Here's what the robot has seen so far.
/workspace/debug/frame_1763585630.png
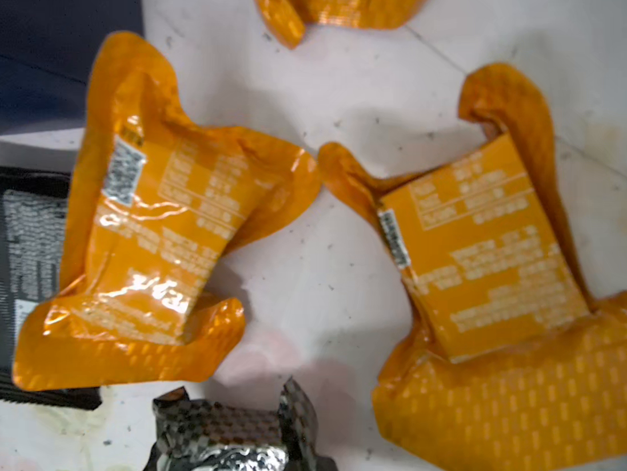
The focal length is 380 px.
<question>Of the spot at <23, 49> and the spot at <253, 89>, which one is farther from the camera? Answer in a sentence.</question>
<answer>The spot at <253, 89> is deeper.</answer>
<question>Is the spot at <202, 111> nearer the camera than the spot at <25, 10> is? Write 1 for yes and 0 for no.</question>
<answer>0</answer>
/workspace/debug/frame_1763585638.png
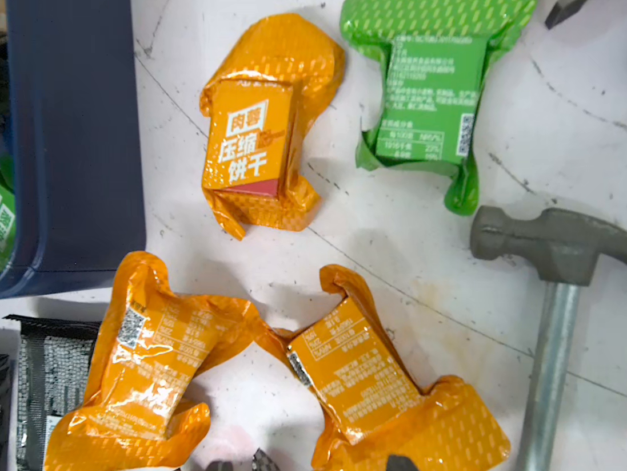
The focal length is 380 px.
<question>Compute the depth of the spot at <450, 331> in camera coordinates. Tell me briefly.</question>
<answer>14.7 cm or so.</answer>
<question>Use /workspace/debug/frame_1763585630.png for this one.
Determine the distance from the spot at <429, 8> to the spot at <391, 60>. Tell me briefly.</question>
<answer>Best guess: 1.4 cm.</answer>
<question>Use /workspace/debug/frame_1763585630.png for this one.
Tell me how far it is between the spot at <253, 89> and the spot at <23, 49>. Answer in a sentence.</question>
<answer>I get 5.5 cm.</answer>
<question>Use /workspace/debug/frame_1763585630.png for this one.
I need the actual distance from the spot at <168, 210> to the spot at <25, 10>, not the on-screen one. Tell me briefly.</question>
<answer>Just about 4.8 cm.</answer>
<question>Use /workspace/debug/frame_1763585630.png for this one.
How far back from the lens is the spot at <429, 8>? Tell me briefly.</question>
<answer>Close to 10.2 cm.</answer>
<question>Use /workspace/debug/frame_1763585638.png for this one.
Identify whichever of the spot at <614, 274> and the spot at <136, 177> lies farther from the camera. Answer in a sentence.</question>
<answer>The spot at <136, 177> is more distant.</answer>
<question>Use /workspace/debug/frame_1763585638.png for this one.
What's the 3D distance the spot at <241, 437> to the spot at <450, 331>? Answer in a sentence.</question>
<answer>It's about 9.8 cm.</answer>
